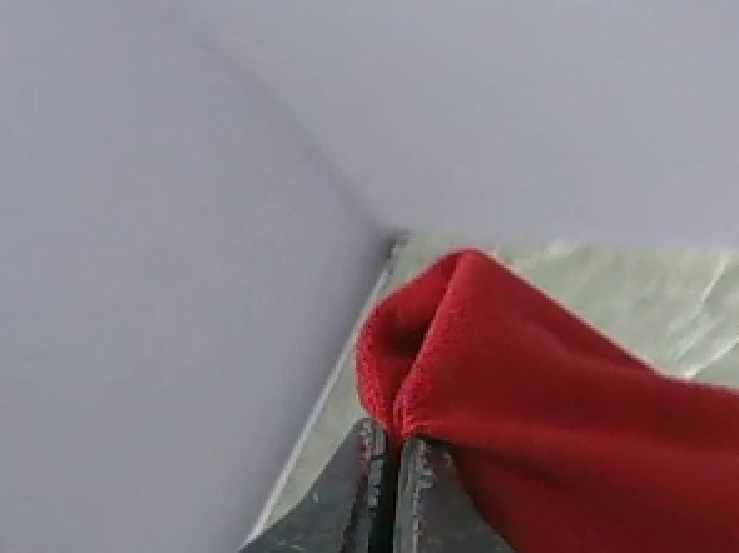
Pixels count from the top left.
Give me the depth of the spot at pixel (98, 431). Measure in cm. about 83.6cm
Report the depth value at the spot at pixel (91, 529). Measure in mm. about 835mm
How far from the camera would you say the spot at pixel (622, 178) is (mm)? about 777mm
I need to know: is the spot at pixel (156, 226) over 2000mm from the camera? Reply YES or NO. NO
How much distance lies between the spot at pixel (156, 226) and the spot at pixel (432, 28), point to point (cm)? about 30.2cm
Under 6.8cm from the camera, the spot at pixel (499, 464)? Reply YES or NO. NO
